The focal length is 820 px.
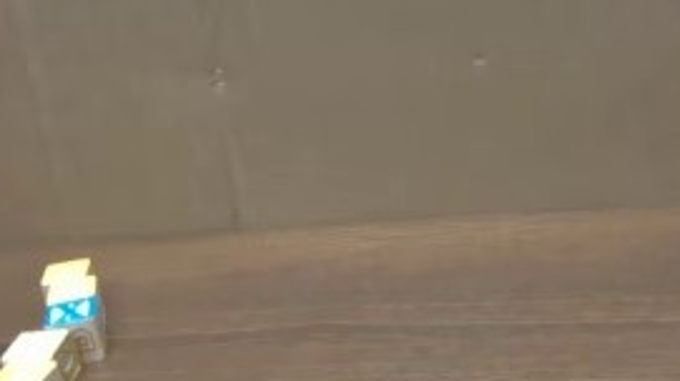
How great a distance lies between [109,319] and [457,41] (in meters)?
0.307

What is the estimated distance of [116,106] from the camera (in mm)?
633

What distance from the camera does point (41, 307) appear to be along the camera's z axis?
0.569 metres

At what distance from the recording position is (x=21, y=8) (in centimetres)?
61.4

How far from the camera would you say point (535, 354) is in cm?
44.1

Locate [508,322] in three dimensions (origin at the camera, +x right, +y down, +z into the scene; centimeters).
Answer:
(9.9, 7.8, 47.6)

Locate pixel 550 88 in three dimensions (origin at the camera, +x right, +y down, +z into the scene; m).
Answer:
(0.150, -0.071, 0.585)

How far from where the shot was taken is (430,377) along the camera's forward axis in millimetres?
433

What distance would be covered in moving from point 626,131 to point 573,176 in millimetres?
49

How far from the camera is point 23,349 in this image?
1.498 feet

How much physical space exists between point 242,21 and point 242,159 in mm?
105

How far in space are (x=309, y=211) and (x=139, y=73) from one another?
0.166 m

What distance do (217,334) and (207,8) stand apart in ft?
0.785

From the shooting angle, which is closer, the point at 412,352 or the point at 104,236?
the point at 412,352

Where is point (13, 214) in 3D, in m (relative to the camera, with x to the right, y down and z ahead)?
(-0.272, 0.020, 0.679)

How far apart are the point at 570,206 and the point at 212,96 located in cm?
28.2

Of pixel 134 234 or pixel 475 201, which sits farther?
pixel 134 234

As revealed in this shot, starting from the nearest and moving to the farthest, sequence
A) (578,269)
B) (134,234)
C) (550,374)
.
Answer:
(550,374)
(578,269)
(134,234)

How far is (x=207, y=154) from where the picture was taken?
63.6 centimetres

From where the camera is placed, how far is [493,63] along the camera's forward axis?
58.4 centimetres

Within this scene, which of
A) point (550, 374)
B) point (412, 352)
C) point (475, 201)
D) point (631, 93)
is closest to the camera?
point (550, 374)

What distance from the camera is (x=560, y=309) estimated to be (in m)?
0.484
